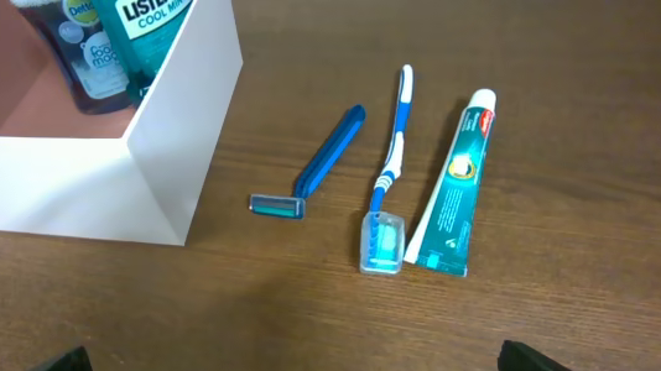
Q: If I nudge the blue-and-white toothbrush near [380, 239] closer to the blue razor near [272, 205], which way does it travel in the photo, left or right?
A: left
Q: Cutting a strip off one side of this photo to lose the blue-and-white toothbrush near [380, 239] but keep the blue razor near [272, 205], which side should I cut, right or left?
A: right
